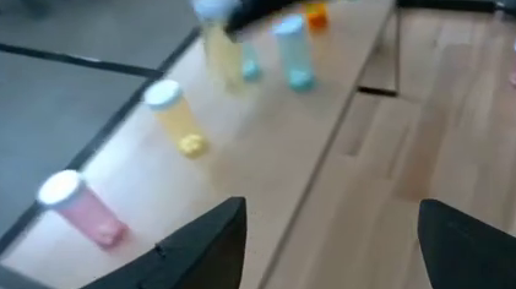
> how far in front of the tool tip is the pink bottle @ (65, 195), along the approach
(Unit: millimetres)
approx. 121 mm
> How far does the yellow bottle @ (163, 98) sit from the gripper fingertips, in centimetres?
approx. 22.1 cm
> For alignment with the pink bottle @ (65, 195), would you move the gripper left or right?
left
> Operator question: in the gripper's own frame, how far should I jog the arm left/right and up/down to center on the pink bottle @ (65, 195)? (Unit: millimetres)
157 mm left, then 54 mm down
